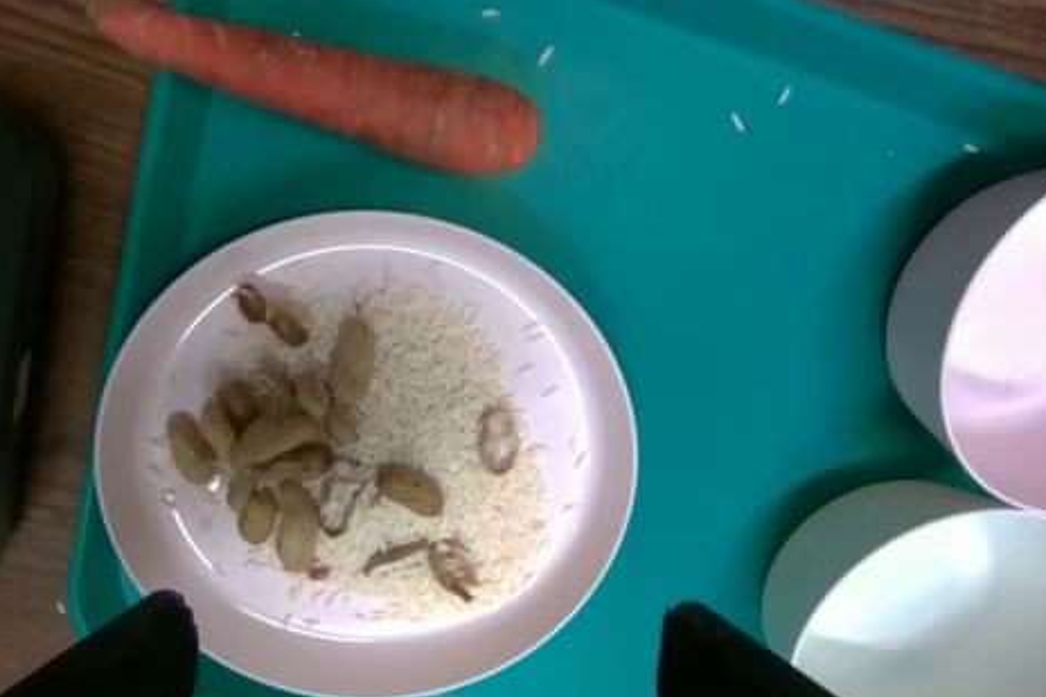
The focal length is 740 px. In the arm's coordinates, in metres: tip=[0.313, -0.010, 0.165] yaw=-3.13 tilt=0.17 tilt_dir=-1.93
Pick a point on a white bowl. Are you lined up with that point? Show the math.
White bowl: at (947, 603)
Spot straight below the gripper: (398, 333)
Offset right in the picture ~ 0.229 m
Offset up in the picture ~ -0.118 m
Picture right, in the arm's axes = (cos(yaw), sin(yaw)) = (cos(-3.13), sin(-3.13)) = (-1.000, -0.012)
Picture up, in the arm's axes = (-sin(yaw), cos(yaw)) = (0.012, -1.000)
Move = offset right * picture right + offset up * picture up = 0.229 * (-1.000, -0.012) + (-0.118) * (0.012, -1.000) = (-0.230, 0.115) m
Goal = tip + move = (0.313, -0.010) + (-0.230, 0.115) = (0.083, 0.105) m
Distance to move = sqrt((-0.230)**2 + 0.115**2) = 0.257 m
Lined up (within 0.02 m)? 0.257 >= 0.02, so no
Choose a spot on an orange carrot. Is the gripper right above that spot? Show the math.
Orange carrot: at (436, 113)
Spot straight below the gripper: (398, 333)
Offset right in the picture ~ 0.011 m
Offset up in the picture ~ 0.070 m
Picture right, in the arm's axes = (cos(yaw), sin(yaw)) = (cos(-3.13), sin(-3.13)) = (-1.000, -0.012)
Picture up, in the arm's axes = (-sin(yaw), cos(yaw)) = (0.012, -1.000)
Move = offset right * picture right + offset up * picture up = 0.011 * (-1.000, -0.012) + 0.070 * (0.012, -1.000) = (-0.010, -0.070) m
Goal = tip + move = (0.313, -0.010) + (-0.010, -0.070) = (0.303, -0.080) m
Distance to move = sqrt((-0.010)**2 + (-0.070)**2) = 0.071 m
Lined up (within 0.02 m)? 0.071 >= 0.02, so no
